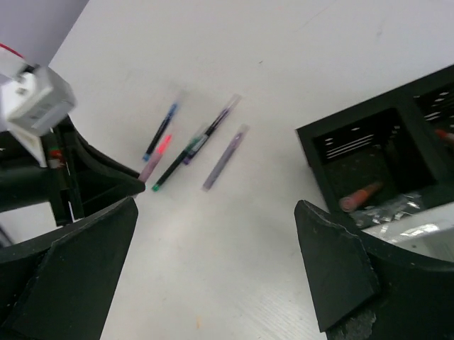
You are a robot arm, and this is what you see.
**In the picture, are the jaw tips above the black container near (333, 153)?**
no

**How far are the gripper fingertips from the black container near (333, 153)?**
21.8 cm

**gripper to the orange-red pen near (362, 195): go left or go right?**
right

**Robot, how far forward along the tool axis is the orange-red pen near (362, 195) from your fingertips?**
6.4 cm

